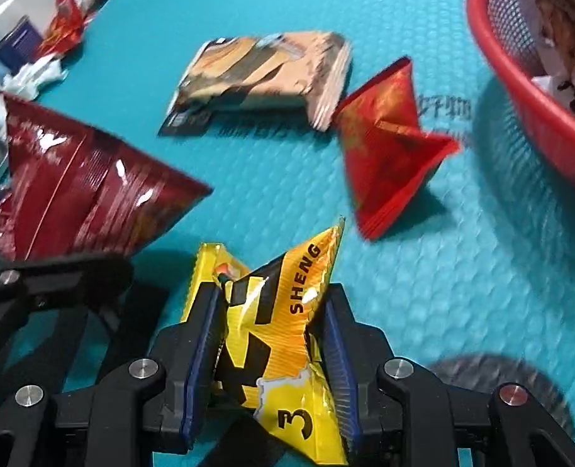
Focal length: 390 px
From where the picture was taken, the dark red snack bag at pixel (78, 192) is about 13.0 cm away.
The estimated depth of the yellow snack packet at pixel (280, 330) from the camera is 10.9 cm.
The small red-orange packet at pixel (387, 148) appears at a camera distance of 13.9 cm.
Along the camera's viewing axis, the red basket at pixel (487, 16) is 12.0 cm out.
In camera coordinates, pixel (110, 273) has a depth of 13.3 cm.
